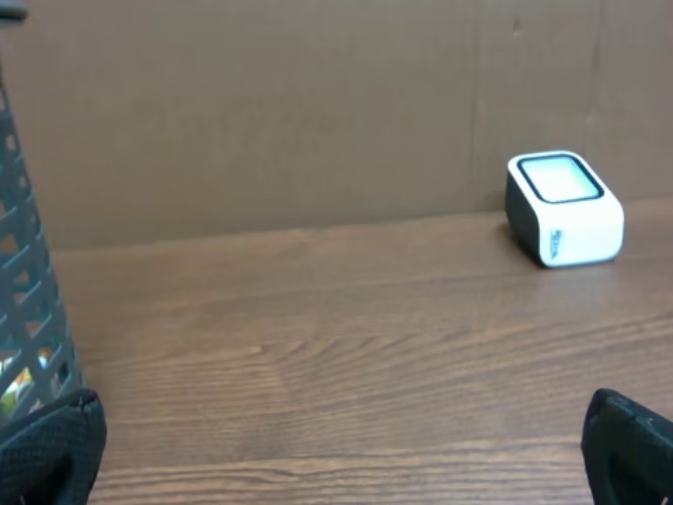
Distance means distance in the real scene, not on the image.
Distance (the spot at (111, 305), the spot at (403, 129)) ... 0.409 m
Distance (the spot at (31, 220), the spot at (393, 244)) ... 0.393 m
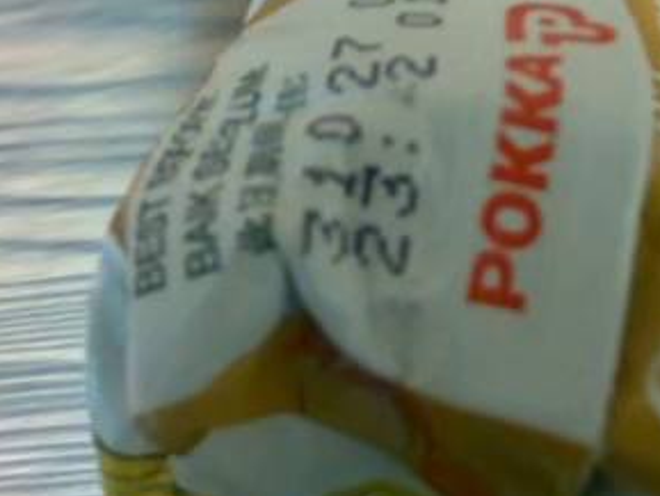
Distance (the spot at (124, 284), the spot at (464, 298)) ... 0.029 m
Distance (the spot at (364, 469), the spot at (284, 458)) ... 0.006 m
